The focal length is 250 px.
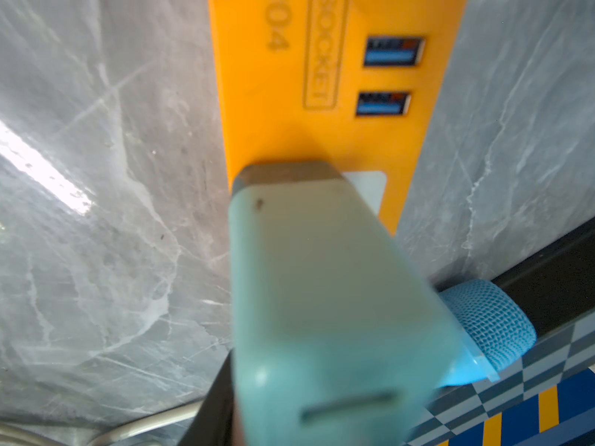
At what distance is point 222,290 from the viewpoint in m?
0.122

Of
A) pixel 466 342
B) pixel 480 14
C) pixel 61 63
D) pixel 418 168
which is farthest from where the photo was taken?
pixel 466 342

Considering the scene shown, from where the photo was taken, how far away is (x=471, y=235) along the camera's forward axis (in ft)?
0.508

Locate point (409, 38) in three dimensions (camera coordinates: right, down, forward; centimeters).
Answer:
(2.7, -4.2, 6.2)

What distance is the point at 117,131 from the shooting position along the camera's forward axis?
0.074 m

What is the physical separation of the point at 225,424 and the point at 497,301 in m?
0.154

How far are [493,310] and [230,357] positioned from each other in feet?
0.468

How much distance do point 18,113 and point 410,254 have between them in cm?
17.2

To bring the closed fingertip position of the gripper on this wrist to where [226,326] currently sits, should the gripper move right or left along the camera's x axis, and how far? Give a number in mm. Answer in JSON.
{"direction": "left", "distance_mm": 35}

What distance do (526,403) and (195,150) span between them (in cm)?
54.7

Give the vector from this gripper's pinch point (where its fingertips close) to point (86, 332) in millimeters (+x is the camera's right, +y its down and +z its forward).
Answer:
(-95, 0, 18)

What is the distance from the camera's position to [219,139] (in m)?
0.083

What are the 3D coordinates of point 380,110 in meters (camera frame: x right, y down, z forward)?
(0.022, -0.028, 0.068)

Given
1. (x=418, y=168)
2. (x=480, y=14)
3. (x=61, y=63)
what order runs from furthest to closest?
(x=418, y=168) → (x=480, y=14) → (x=61, y=63)

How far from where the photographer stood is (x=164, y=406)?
0.168m

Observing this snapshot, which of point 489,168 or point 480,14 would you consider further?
point 489,168

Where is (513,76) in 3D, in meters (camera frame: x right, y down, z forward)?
(0.086, -0.054, 0.104)

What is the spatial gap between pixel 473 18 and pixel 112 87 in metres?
0.118

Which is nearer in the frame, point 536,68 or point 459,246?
point 536,68

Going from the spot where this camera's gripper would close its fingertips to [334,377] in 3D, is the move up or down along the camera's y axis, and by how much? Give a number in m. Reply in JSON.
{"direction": "up", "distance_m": 0.028}

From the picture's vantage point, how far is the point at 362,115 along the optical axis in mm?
67

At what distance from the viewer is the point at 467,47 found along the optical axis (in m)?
0.092

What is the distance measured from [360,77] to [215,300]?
0.362 feet

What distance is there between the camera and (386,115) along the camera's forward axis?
68 mm

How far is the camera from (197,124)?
79mm

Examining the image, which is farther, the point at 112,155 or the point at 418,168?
the point at 418,168

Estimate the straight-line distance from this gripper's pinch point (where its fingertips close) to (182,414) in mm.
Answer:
126
